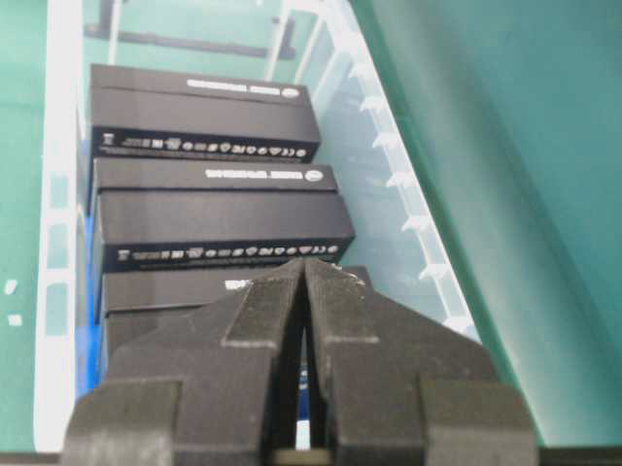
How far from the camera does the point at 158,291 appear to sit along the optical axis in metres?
0.313

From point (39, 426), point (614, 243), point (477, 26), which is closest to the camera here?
point (39, 426)

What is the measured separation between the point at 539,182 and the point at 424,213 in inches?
9.24

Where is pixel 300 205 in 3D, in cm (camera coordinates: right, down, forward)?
(-0.4, -2.2, 37.6)

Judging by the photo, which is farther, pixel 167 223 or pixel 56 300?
pixel 167 223

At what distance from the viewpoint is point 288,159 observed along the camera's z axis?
16.60 inches

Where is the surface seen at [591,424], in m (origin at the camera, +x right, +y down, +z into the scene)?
(0.209, 0.135, 0.464)

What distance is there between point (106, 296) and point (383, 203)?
15.9cm

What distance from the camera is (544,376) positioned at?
19.19 inches

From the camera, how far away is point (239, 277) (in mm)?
334

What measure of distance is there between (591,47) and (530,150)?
95 millimetres

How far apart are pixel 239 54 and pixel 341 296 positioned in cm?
38.1

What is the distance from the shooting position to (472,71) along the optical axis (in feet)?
1.993

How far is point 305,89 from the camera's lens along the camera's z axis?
1.440ft

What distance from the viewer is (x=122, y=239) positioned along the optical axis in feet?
1.061

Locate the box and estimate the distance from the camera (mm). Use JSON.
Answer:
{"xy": [58, 243], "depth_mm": 263}

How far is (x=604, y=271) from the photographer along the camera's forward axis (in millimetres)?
472

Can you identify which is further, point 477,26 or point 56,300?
point 477,26
